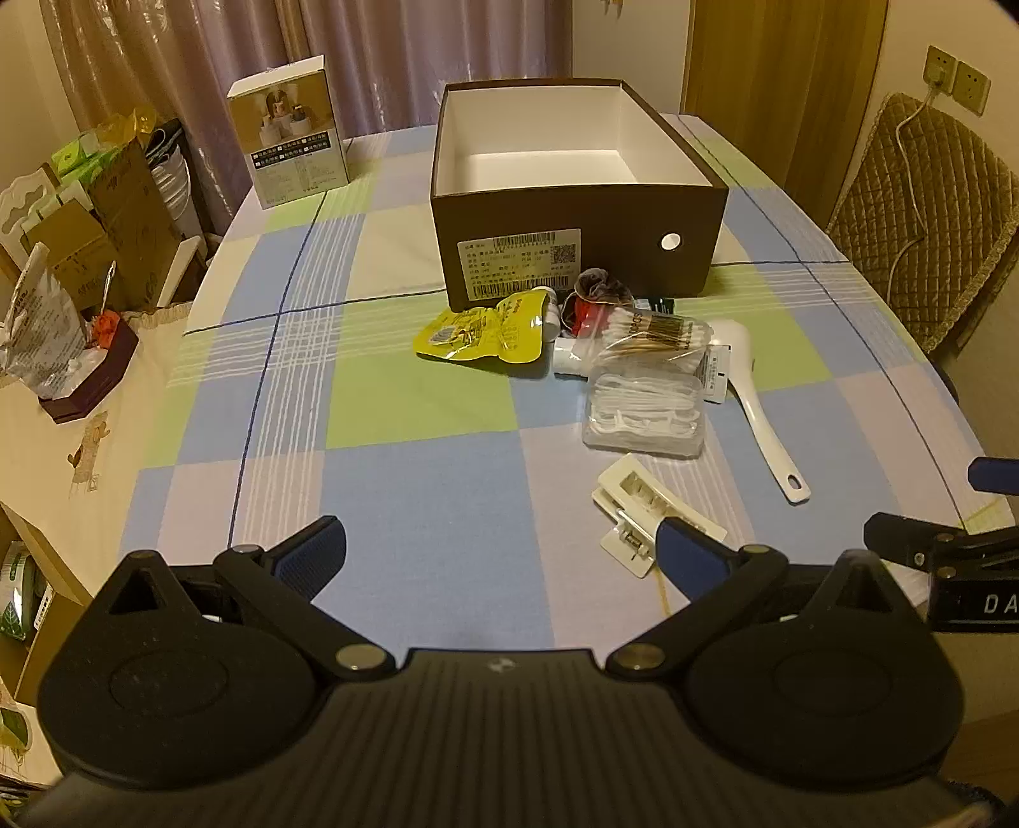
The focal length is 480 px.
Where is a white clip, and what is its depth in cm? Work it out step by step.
Position in the image: (631, 495)
Opposite edges: (618, 560), (673, 493)
Size in pixels = sqrt((673 - 618)^2 + (560 - 493)^2) = 87 px
Actual size ≈ 5.5 cm
Distance = focal length * actual size / size in pixels = 480 * 5.5 / 87 = 30.3 cm
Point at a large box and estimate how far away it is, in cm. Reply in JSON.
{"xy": [581, 208], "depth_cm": 35.2}
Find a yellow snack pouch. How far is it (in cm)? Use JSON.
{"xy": [507, 332], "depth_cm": 38.1}
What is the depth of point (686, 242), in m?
0.383
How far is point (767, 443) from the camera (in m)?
0.325
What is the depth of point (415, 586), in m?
0.282
